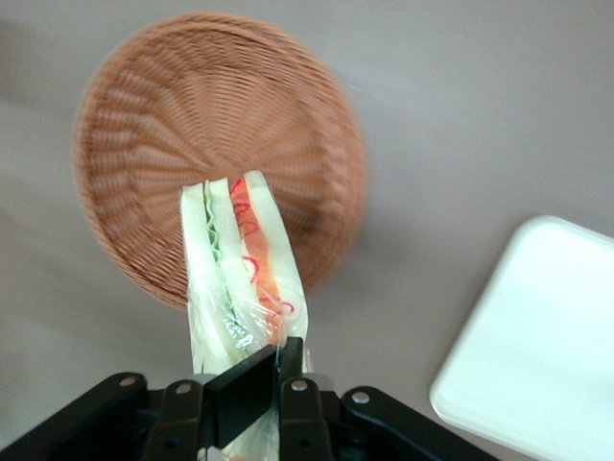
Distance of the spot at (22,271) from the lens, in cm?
About 47 centimeters.
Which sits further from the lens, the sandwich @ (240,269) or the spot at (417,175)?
The spot at (417,175).
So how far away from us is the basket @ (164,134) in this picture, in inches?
About 16 inches.
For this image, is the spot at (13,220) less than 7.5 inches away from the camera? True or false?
False.
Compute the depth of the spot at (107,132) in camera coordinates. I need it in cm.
About 38 centimeters.
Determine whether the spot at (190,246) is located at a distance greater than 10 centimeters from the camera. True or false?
True.
